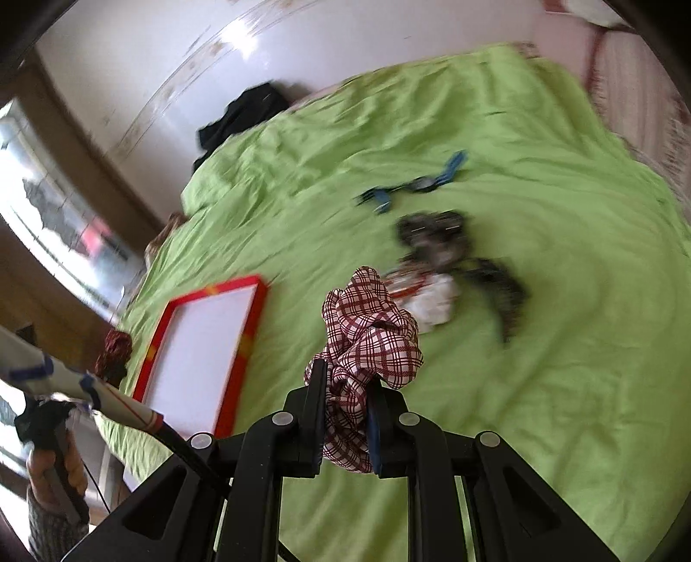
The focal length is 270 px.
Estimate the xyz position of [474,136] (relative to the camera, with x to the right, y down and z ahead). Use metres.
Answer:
(0.245, -0.297, 0.375)

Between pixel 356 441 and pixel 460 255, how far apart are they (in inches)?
9.55

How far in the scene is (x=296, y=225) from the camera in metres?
0.487

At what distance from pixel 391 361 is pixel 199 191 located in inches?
32.61

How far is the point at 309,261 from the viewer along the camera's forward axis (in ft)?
1.339

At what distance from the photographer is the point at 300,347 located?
321 mm

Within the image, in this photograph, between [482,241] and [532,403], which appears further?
[482,241]

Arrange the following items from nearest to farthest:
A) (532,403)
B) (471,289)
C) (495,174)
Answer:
1. (532,403)
2. (471,289)
3. (495,174)

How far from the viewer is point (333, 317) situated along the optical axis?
13.0cm

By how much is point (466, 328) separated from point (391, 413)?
20.0 cm

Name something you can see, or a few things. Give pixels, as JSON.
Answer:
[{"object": "checked scrunchie", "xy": [371, 337]}]

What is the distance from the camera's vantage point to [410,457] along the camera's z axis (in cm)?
6.4

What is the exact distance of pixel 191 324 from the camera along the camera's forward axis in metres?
0.444

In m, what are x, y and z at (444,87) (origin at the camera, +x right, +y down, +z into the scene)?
(0.202, -0.413, 0.369)

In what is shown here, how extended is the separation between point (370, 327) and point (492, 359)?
0.169m

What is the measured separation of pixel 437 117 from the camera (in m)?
0.392

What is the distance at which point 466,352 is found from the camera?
233mm

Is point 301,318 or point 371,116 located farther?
point 371,116
